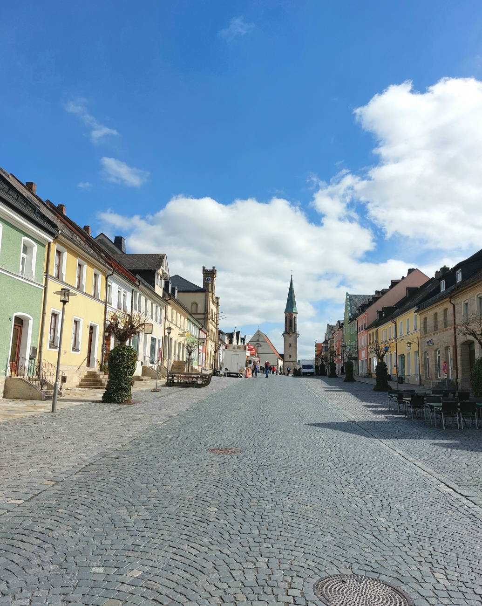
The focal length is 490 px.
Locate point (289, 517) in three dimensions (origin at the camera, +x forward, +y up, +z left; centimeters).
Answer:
(568, -247, -56)

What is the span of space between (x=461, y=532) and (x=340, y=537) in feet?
4.63

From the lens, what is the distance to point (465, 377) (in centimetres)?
3209

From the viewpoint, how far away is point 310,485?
7234 mm

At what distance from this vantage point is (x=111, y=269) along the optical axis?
29.2 meters

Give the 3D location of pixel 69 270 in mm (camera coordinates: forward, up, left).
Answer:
(23875, 1565, 8286)

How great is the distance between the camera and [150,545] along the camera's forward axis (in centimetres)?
471

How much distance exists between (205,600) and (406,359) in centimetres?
4589

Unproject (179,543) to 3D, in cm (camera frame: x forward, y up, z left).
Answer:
(478, -232, 60)

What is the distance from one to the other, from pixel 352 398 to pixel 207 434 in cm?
1564

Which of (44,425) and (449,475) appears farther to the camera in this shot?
(44,425)

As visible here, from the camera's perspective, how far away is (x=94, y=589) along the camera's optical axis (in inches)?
149

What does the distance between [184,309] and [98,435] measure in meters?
44.8

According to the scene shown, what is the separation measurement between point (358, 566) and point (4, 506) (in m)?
4.24

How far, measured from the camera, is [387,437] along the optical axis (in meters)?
12.4

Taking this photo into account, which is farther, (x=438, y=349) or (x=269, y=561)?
(x=438, y=349)

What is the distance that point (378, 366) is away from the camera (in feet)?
110

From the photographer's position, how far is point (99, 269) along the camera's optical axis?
92.0ft

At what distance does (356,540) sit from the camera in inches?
196

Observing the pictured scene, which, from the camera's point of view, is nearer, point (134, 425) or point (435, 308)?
point (134, 425)

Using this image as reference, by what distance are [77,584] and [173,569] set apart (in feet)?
2.54

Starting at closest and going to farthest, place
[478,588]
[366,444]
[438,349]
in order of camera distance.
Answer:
[478,588], [366,444], [438,349]

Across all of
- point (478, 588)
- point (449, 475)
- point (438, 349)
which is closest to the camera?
point (478, 588)
